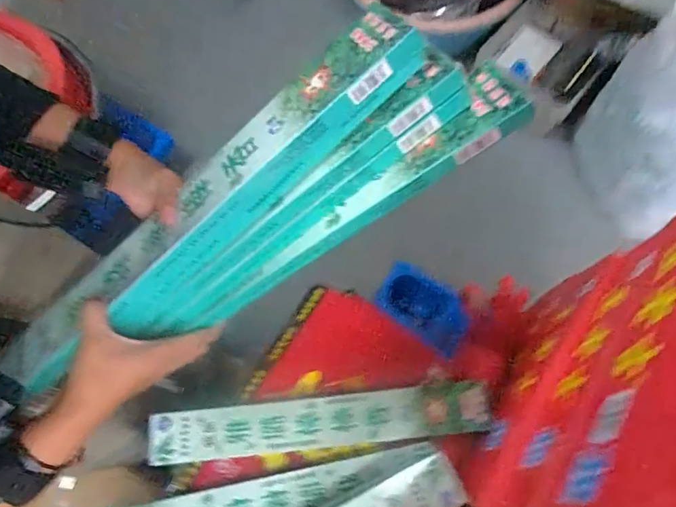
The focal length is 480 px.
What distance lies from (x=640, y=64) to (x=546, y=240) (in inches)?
20.91

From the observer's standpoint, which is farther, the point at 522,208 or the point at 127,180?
the point at 522,208

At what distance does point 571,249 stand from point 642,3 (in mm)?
634

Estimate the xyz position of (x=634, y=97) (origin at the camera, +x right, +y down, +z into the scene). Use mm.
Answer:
(676, -357, 1099)

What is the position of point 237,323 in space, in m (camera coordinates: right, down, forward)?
(-0.168, 0.117, 0.799)

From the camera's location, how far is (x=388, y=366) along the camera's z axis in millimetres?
743

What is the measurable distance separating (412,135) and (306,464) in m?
0.516

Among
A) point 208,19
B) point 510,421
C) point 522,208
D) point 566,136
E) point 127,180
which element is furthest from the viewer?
point 208,19

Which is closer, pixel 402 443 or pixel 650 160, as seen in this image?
pixel 402 443

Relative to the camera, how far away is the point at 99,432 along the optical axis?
707mm

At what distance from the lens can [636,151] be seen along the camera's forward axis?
3.727 ft

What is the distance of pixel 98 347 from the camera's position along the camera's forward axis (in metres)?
0.381

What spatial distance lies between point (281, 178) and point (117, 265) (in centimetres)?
17.1

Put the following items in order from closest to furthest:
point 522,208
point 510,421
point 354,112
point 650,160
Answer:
point 354,112, point 510,421, point 650,160, point 522,208

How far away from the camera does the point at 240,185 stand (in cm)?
36.3

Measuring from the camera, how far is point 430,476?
2.037 ft

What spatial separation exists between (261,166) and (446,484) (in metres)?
0.488

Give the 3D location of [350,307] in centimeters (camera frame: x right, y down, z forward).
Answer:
(2.0, 8.9, 78.6)

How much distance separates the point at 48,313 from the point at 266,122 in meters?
0.272

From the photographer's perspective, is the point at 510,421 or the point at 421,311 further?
the point at 421,311

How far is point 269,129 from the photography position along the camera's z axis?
372 millimetres

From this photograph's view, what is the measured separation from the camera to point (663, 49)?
1.012m

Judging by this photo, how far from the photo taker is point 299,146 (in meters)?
0.357
